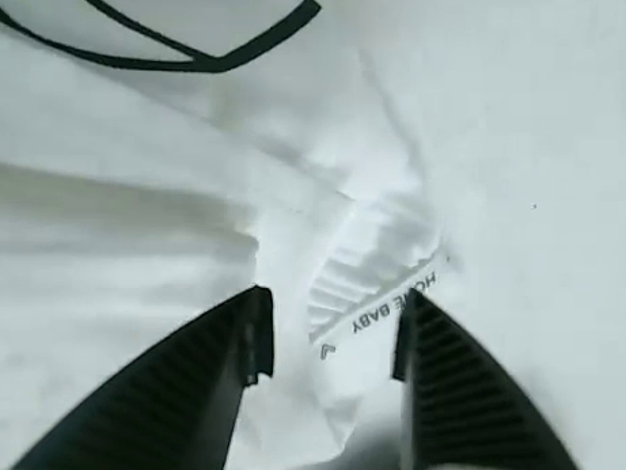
Tell me which of the point at (560,329) and the white shirt located at (61,237) is more distant from the lens.
Options: the point at (560,329) | the white shirt located at (61,237)
the point at (560,329)

What's the distance to the collar label located at (380,302) from the camera position?
Options: 0.35 m | 0.19 m
0.19 m

Note to self: check how much farther the point at (575,304) is from the camera than the point at (571,44). A rough figure will do.
0.03 m.

Is the point at (284,363) located more distant from the camera compared to the point at (35,122)?
Options: Yes | No
Yes

